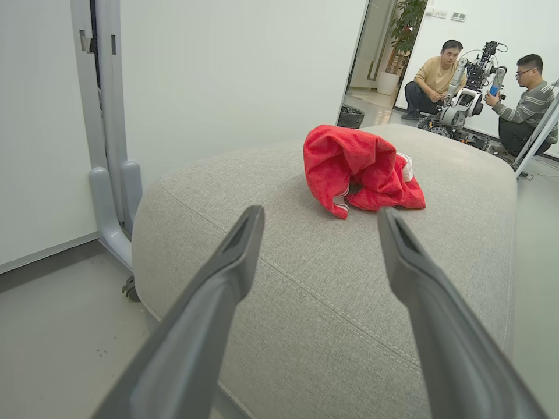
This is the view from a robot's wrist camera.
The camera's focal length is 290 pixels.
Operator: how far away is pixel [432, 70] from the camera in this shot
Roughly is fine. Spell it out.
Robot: two hundred eighty-three centimetres
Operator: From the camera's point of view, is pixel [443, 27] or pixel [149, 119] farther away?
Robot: pixel [443, 27]
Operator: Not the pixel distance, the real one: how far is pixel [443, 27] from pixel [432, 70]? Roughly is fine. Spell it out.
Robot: eighty-seven centimetres
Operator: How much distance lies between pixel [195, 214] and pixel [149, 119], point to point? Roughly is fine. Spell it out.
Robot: forty centimetres
